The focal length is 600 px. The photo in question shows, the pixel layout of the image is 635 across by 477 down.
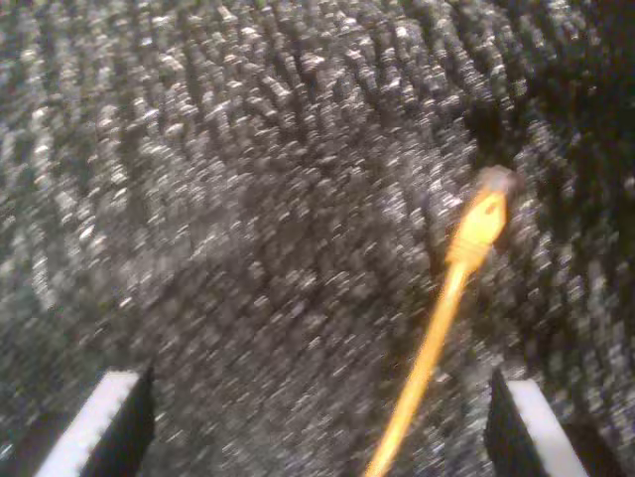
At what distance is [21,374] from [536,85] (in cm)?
21.9

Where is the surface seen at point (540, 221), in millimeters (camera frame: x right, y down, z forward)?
(82, -6, 231)

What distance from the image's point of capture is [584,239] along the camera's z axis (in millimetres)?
232

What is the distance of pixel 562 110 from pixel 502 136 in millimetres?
25

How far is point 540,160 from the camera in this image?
0.759 feet

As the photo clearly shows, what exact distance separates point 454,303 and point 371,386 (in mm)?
44

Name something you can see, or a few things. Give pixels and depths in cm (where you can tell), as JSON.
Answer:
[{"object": "plug", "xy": [488, 204], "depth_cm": 21.4}, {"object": "cable", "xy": [427, 369]}]

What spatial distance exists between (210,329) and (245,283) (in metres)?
0.021

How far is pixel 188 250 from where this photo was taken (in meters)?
0.225

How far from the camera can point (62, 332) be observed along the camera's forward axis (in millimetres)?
222

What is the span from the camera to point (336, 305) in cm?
22.8

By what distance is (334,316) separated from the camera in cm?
22.8

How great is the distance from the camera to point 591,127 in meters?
0.233

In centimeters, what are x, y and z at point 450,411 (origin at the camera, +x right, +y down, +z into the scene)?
(4.8, 6.6, 22.9)

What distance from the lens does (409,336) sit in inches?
9.00
